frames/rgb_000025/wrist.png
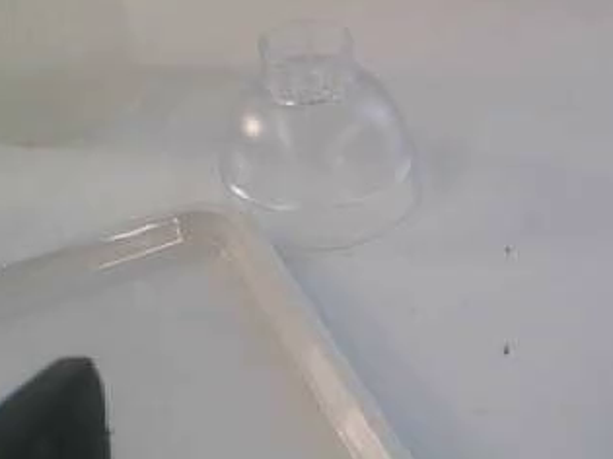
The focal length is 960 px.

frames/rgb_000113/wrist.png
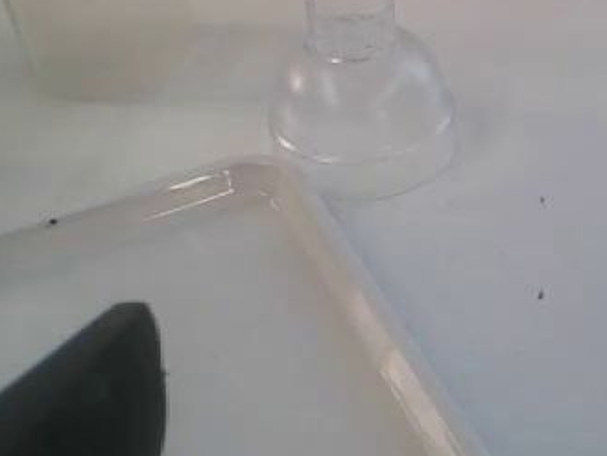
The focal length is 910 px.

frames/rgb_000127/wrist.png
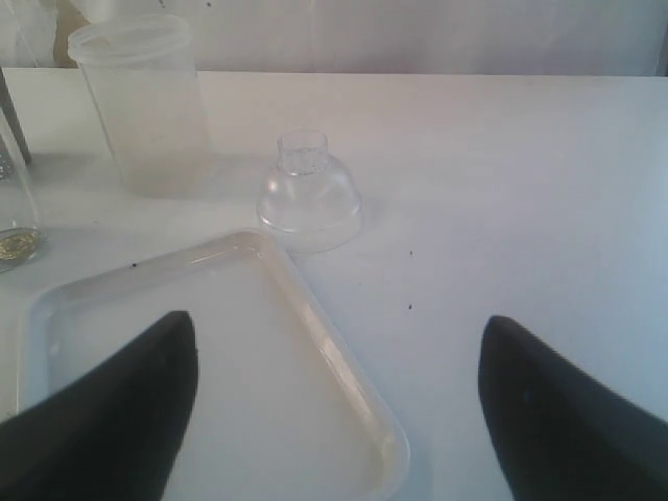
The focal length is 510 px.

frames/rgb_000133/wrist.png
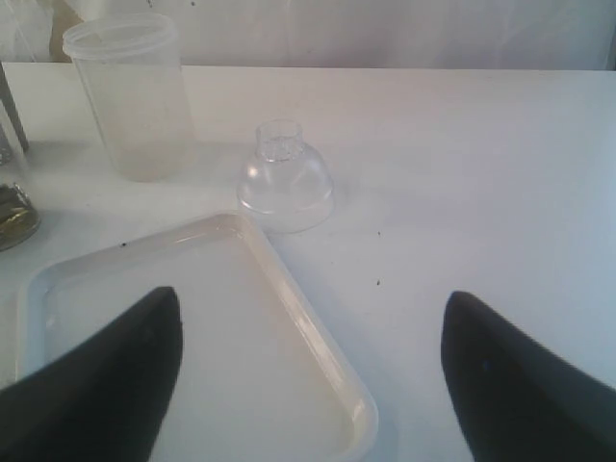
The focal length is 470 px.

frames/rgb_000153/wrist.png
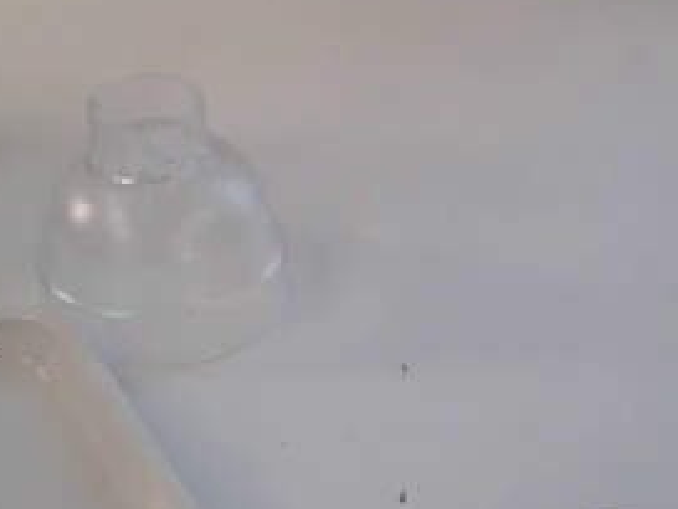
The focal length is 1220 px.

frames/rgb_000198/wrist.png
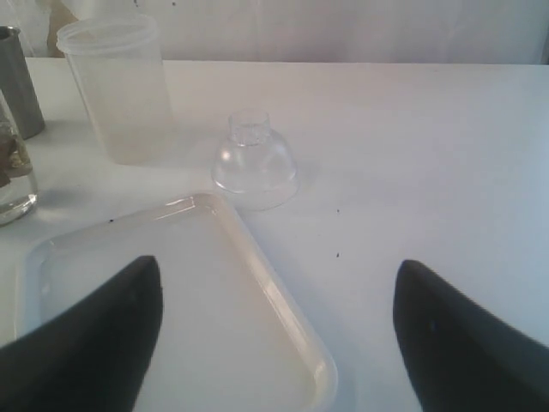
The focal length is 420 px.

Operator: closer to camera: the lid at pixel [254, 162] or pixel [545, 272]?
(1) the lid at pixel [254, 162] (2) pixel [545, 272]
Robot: 2
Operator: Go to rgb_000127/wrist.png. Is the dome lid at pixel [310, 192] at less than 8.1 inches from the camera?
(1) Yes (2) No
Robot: 2
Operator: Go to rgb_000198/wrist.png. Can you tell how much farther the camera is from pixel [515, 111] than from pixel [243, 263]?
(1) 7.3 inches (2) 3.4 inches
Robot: 1
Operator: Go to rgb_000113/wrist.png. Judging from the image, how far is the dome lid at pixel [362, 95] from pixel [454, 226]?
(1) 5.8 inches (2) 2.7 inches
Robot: 2
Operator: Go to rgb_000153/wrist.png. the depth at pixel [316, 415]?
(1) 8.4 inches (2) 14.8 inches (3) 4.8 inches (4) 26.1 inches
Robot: 2
